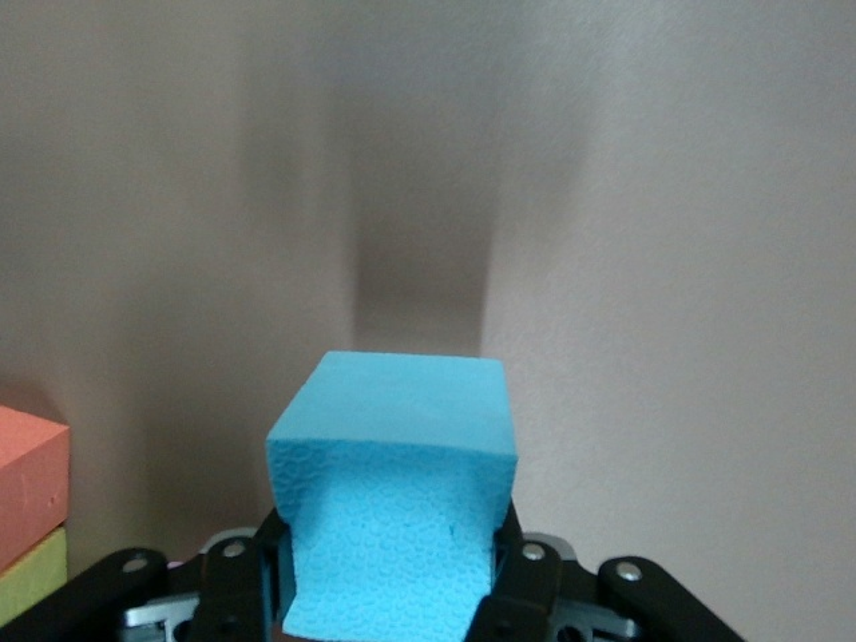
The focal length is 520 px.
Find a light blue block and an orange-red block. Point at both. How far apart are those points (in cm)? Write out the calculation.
Light blue block: pixel (393, 458), depth ≈ 11.9 cm
Orange-red block: pixel (34, 444), depth ≈ 26.6 cm
Gap across the image ≈ 20.0 cm
Depth gap = 26.6 − 11.9 = 14.7 cm
Straight-line distance = √(gap across the image² + depth gap²) = √(20.0² + 14.7²) = 24.8 cm
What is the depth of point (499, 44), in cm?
21.0
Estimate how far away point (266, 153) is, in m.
0.232
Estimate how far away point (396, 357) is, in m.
0.166
